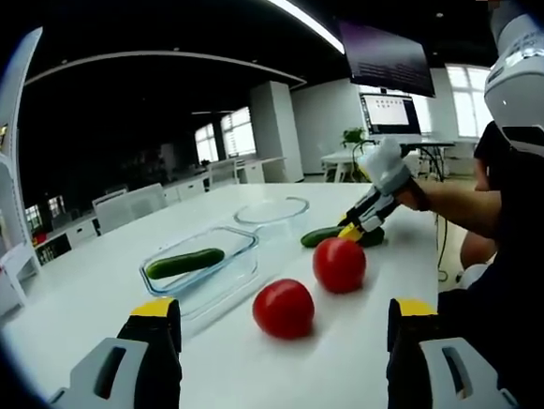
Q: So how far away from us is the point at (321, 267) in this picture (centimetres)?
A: 23.3 cm
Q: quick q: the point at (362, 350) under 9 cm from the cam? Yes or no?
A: No
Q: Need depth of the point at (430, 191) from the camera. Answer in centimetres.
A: 26.1 cm
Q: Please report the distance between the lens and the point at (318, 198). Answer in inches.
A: 26.6 in
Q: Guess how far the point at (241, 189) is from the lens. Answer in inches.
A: 45.5 in
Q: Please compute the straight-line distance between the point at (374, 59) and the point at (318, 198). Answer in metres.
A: 0.700 m
